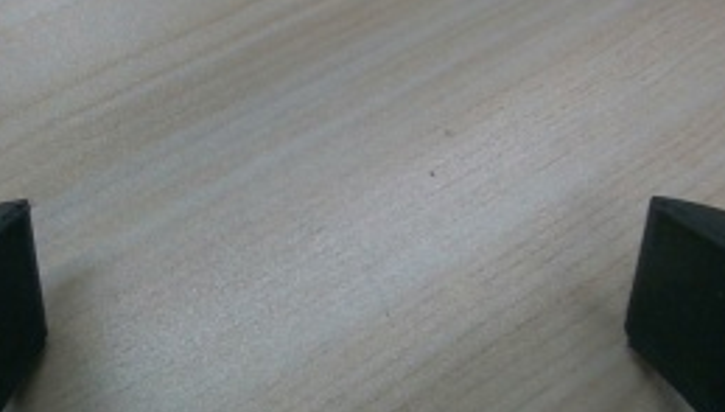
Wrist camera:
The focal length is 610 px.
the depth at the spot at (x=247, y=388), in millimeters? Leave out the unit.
111
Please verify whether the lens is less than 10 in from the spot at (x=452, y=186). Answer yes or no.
yes
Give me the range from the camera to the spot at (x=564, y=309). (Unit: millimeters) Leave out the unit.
126
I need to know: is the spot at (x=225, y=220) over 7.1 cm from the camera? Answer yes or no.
yes
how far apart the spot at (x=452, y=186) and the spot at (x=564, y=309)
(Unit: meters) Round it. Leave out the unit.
0.03
